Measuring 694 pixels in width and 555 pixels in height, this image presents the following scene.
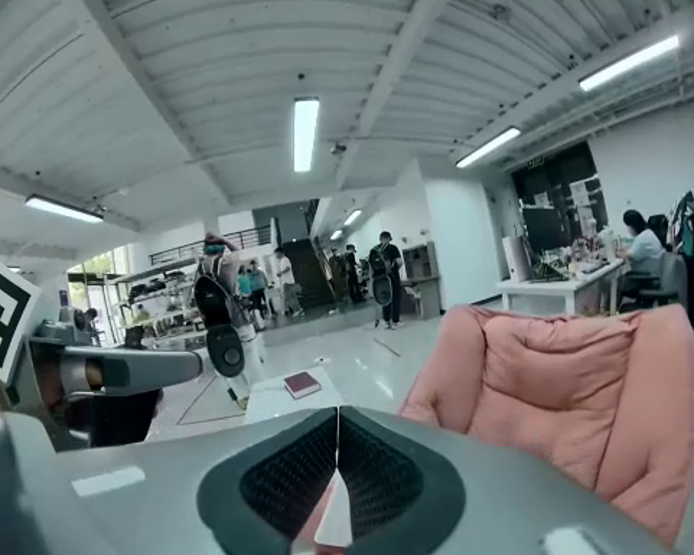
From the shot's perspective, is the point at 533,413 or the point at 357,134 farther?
the point at 357,134

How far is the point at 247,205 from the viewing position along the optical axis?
3766 mm

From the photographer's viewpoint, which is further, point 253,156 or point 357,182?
point 357,182

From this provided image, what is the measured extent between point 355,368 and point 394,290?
149.7 centimetres

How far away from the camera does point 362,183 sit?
4.19 metres

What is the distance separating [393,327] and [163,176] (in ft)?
13.53

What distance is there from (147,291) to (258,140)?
122.94 inches

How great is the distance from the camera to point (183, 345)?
3070 millimetres

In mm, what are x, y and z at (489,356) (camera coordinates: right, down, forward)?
(387, 205, 506)

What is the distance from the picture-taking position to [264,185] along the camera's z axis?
3667 millimetres

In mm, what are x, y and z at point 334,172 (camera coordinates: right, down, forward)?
(-225, -1910, 3812)

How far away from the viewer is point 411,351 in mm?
2423

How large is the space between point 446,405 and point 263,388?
3.744 ft

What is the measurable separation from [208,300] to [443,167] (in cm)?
407.9

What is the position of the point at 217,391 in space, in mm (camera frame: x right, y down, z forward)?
(-1618, 1388, 2242)

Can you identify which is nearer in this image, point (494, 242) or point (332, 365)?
point (332, 365)

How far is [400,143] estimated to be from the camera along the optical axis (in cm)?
295.7

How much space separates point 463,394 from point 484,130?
393.1cm

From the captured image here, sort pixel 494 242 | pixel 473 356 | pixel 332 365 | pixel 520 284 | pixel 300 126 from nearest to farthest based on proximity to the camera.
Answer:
1. pixel 473 356
2. pixel 520 284
3. pixel 300 126
4. pixel 332 365
5. pixel 494 242

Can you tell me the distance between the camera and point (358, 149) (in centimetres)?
299.0

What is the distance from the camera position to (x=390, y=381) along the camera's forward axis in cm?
187.7

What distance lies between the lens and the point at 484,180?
3732mm

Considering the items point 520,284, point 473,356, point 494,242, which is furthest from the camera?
point 494,242
